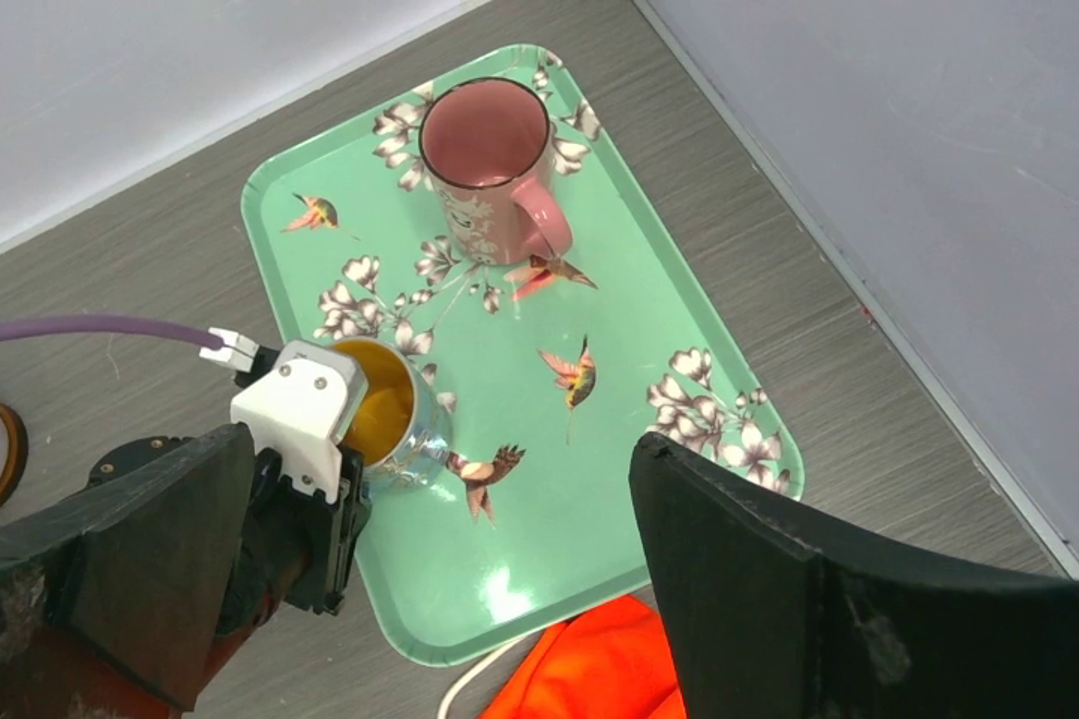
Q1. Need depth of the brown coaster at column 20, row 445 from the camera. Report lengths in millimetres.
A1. ~554 millimetres

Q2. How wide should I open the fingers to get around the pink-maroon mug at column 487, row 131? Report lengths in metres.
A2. ~0.076 metres

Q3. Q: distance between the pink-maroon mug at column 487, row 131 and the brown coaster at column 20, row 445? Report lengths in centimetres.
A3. ~47.2 centimetres

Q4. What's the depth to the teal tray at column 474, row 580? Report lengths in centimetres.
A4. ~45.6 centimetres

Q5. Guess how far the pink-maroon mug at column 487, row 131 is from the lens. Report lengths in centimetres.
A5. ~45.2 centimetres

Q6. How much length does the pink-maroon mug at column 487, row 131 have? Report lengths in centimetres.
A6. ~13.1 centimetres

